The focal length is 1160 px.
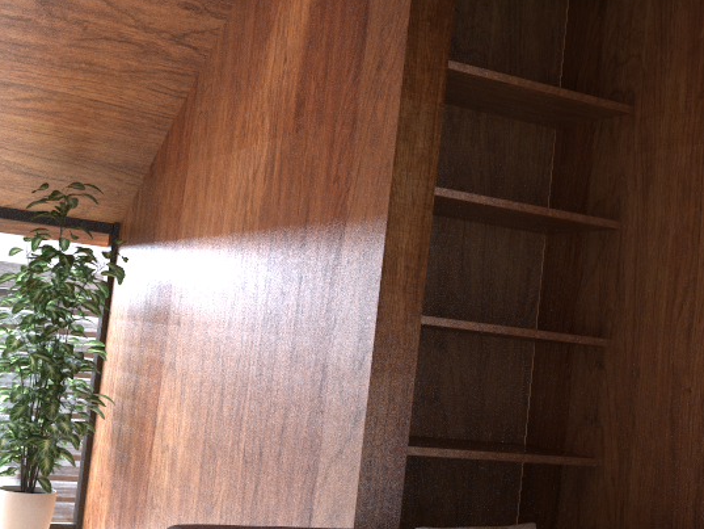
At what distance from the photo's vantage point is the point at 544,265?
4.05m

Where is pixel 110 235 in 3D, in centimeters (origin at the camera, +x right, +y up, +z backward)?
(-123, 15, -603)

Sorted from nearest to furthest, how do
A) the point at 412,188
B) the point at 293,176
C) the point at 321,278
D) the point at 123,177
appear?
1. the point at 412,188
2. the point at 321,278
3. the point at 293,176
4. the point at 123,177

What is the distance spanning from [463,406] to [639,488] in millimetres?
693

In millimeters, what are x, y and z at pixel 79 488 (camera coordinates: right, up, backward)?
(-1371, -1129, -5928)

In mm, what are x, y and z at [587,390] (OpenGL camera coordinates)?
(765, -408, -3737)

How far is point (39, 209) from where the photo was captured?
5837mm

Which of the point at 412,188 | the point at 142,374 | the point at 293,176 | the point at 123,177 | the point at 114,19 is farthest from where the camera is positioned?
the point at 123,177

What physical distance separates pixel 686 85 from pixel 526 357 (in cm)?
109

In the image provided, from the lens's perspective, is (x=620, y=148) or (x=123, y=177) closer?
(x=620, y=148)

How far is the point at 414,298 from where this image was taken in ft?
11.0

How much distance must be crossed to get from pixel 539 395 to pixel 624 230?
2.21 ft

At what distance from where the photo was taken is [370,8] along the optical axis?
362cm

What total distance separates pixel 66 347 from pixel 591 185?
261 centimetres

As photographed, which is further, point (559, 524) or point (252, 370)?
point (252, 370)

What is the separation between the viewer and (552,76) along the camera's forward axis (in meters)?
4.09

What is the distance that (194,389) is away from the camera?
15.2ft

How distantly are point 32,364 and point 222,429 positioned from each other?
1282 millimetres

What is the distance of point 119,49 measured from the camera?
496 cm

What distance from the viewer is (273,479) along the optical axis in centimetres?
381

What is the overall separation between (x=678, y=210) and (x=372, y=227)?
924mm

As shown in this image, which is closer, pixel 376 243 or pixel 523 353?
pixel 376 243

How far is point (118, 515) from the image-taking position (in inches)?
211
